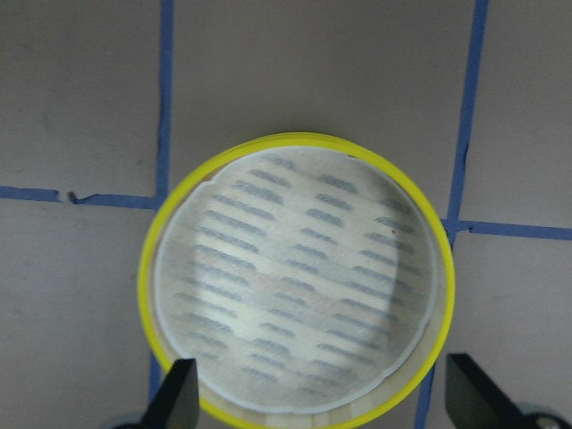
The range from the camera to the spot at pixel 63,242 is 34.5cm.
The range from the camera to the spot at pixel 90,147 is 33.0cm.
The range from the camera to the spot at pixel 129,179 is 33.5cm.
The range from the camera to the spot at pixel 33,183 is 33.6cm.
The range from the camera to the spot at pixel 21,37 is 31.6cm.
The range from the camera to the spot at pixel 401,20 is 31.1cm.
